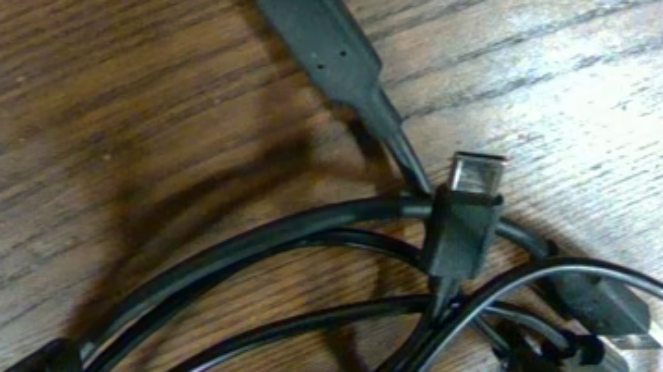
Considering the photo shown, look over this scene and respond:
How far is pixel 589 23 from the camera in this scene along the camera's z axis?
4.91 inches

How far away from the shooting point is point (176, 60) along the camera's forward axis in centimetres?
10.0

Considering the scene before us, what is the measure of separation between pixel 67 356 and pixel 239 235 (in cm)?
3.7

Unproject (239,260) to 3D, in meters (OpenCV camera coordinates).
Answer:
(-0.018, 0.014, 0.115)

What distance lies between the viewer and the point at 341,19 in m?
0.101

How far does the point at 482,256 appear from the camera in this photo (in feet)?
0.371

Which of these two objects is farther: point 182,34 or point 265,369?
point 265,369

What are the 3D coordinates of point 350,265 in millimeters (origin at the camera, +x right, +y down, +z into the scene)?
(4, 17, 129)

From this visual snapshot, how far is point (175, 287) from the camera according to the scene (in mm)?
113

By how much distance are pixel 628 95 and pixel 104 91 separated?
111mm

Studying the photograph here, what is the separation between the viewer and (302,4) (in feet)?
0.320

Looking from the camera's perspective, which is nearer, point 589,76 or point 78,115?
point 78,115

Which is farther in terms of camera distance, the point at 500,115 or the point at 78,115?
the point at 500,115

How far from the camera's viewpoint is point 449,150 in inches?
4.95

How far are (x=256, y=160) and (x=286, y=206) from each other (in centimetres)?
1.2

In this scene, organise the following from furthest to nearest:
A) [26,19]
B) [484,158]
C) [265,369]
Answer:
[265,369] > [484,158] > [26,19]

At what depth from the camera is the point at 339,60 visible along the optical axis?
104mm

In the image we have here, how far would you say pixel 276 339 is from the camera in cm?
12.7

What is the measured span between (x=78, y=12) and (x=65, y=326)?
59 millimetres

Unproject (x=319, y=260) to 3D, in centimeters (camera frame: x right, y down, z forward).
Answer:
(-0.3, 1.5, 12.6)

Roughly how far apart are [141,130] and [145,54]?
0.52 inches

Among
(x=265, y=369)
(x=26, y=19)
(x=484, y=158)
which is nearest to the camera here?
(x=26, y=19)

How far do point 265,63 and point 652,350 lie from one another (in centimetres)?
14.3
